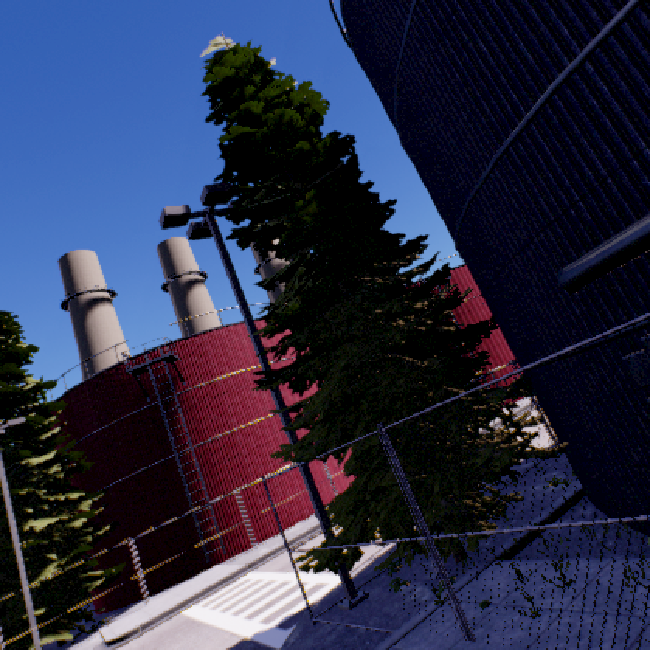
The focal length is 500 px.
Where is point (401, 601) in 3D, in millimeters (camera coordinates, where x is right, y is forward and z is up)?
(1524, 10129, -5232)

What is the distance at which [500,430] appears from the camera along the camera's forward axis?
11.7 meters

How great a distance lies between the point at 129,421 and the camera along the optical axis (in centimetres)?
2999

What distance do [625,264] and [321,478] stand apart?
27.6 metres

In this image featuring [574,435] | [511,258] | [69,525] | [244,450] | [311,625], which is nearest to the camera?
[511,258]

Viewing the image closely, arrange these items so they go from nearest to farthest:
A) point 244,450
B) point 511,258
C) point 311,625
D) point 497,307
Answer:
1. point 511,258
2. point 497,307
3. point 311,625
4. point 244,450

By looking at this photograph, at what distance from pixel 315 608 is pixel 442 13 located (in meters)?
12.8

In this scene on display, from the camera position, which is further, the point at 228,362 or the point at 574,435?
the point at 228,362

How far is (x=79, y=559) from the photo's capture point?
27.5m

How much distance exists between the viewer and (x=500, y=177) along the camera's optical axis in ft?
24.3

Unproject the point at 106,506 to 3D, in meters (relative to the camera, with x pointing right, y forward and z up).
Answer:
(-11.93, 30.14, -9.79)

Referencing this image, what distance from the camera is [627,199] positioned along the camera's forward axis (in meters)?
5.47

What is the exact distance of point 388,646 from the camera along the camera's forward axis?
8.06 meters

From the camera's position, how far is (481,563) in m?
9.39

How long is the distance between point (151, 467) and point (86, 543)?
4.48 meters

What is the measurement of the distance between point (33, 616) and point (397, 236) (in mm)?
22613

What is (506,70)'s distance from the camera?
254 inches

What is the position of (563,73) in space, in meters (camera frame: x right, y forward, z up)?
(2.97, 5.61, 3.13)

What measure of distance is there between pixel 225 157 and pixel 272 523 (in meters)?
21.8

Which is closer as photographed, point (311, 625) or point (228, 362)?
point (311, 625)

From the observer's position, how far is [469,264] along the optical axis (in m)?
10.8

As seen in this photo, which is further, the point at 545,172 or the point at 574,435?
the point at 574,435

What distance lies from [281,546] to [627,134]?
22.1 m
